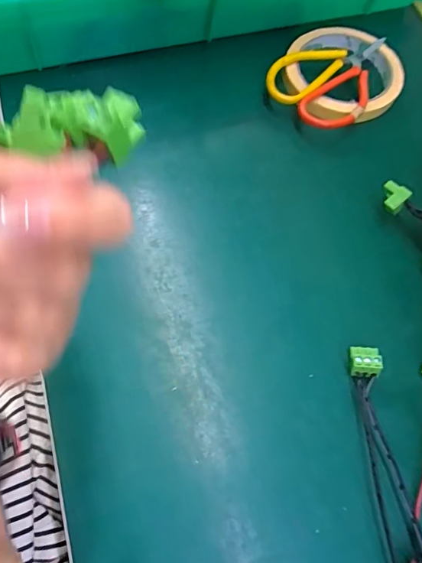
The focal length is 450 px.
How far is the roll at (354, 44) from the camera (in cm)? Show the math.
Opposite edges: (281, 74), (404, 74)
Real size ≈ 10.2 cm
Size in pixels = 404 − 281 = 123 px
Depth = focal length × real size ÷ size in pixels = 450 × 10.2 ÷ 123 = 37.3 cm
